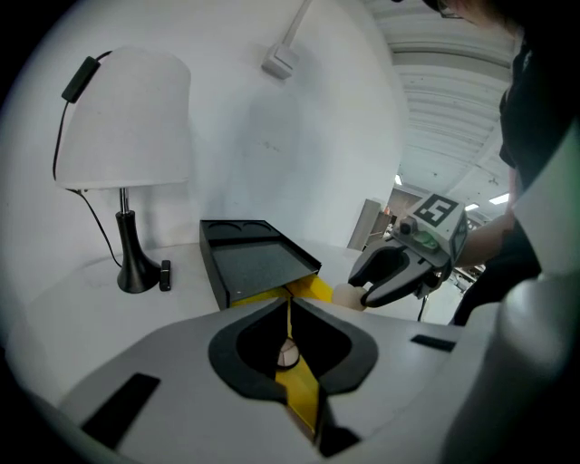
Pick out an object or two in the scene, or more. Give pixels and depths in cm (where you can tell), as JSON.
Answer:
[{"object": "black stem", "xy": [132, 257]}, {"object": "small black switch", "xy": [165, 275], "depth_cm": 20.1}]

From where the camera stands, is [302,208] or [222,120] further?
[302,208]

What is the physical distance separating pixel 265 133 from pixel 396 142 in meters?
1.59

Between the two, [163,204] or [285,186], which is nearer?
[163,204]

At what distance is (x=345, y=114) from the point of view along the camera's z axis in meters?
0.50

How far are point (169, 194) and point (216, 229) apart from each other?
0.490 ft

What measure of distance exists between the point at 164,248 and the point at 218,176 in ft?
0.80

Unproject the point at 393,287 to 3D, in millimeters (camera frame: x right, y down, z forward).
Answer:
(127, 69, 135)

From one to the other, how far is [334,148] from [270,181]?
0.37m

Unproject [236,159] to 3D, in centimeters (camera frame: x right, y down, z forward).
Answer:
(-14.3, -19.9, 33.8)

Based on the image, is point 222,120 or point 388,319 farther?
point 222,120

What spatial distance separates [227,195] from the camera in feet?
1.19

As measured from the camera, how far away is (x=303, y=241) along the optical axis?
683 mm

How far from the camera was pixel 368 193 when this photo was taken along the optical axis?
1017 millimetres

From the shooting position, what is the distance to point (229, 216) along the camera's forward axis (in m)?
0.40

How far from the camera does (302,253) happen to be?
0.33 meters

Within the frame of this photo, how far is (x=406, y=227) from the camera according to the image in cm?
16.6

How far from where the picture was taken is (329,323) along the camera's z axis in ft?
0.22
